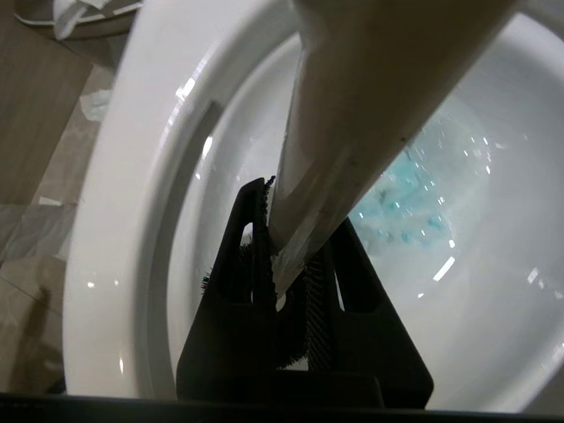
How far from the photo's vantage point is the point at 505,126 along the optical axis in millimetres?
310

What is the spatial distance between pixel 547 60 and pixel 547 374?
207 millimetres

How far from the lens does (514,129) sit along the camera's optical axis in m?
0.306

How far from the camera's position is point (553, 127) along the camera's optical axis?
28.3 centimetres

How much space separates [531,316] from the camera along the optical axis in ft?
0.948

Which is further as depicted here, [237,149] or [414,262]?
[414,262]

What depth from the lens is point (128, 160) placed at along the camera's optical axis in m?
0.211

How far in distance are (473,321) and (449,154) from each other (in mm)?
141

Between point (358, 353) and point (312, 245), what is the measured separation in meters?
0.025

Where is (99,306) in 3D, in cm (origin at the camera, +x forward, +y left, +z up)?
(21.7, 10.9, -5.7)

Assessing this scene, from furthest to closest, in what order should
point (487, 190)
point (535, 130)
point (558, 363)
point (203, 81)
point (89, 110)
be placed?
point (89, 110)
point (487, 190)
point (535, 130)
point (558, 363)
point (203, 81)

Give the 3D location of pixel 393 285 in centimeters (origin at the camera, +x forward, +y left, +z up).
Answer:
(35.7, -10.1, -6.8)

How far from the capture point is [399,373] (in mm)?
73

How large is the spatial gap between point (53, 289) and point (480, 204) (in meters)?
0.693

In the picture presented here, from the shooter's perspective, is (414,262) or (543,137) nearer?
(543,137)

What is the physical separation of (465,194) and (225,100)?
22.6 cm

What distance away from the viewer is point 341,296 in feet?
0.300

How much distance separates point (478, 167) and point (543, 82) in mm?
83

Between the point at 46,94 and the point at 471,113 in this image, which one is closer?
the point at 471,113

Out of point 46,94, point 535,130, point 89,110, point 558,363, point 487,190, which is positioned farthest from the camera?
point 89,110

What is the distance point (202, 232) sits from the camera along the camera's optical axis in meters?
0.278

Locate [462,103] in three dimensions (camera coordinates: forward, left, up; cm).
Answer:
(32.3, -14.7, 8.9)

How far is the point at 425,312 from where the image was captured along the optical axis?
342 mm
